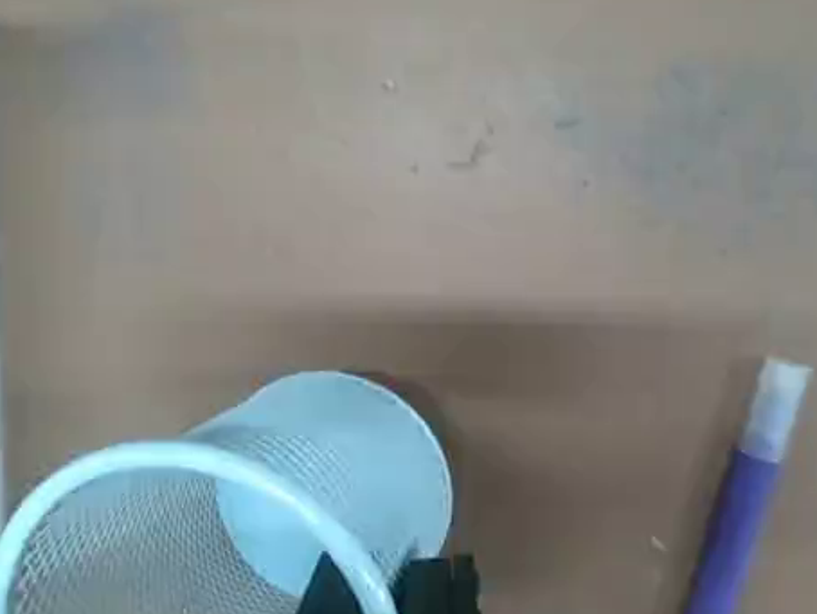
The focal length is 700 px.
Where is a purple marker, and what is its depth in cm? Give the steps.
Position in the image: (735, 533)
Edges: (709, 518), (758, 534)
Span in pixels = √((758 − 709)² + (534 − 518)²) = 52 px
Physical span ≈ 1.8 cm
Depth = focal length × physical span ÷ span in pixels = 700 × 1.8 ÷ 52 = 24.2 cm
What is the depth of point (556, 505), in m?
0.26
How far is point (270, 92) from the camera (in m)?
0.24
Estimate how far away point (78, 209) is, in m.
0.24
